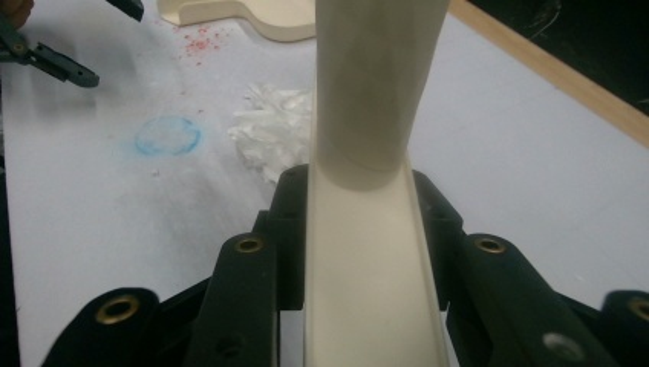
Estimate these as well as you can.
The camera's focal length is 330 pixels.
The width of the faint blue stain is 48 millimeters.
The picture puts the faint blue stain at a depth of 261 millimeters.
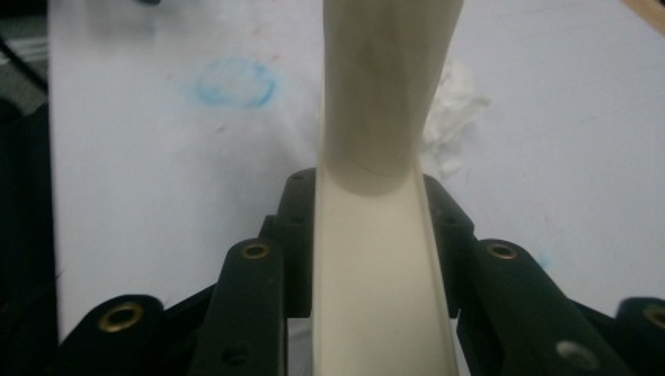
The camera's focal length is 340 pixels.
The picture puts the faint blue stain seen at x=236, y=82 at a depth of 222 millimeters.
